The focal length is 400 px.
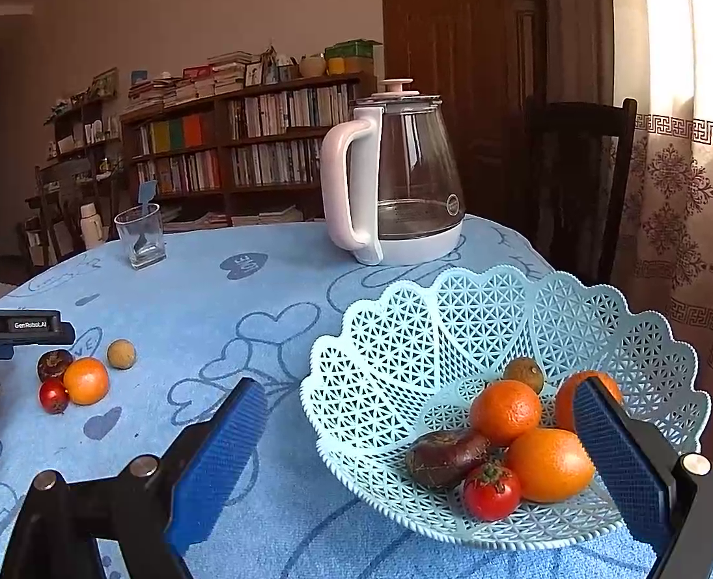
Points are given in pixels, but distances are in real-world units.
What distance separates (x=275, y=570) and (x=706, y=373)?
0.797m

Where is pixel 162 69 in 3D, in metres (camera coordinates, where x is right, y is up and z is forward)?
(-1.279, 1.340, 2.031)

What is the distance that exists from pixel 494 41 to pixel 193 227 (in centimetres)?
196.4

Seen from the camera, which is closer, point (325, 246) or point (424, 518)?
point (424, 518)

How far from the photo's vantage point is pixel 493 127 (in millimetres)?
1797

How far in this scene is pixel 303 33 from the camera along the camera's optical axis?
175.6 centimetres

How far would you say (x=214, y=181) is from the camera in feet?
7.051

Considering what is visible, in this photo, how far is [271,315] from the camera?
1.186ft

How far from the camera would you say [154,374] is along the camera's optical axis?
29.6cm

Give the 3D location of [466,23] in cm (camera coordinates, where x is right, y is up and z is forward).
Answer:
(49.8, 131.6, 160.0)

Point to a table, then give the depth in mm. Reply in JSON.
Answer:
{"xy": [264, 496], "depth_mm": 190}

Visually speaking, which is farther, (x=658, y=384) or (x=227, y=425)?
(x=658, y=384)

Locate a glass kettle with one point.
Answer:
(393, 177)

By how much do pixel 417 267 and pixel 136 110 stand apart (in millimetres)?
2401

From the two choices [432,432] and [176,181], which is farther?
[176,181]

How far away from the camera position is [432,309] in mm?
281

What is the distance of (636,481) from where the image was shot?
63mm

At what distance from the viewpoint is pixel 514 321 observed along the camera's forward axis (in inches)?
10.75

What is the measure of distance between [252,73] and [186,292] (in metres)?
1.806

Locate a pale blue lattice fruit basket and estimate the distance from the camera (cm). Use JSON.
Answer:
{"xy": [420, 326], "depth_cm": 27.6}
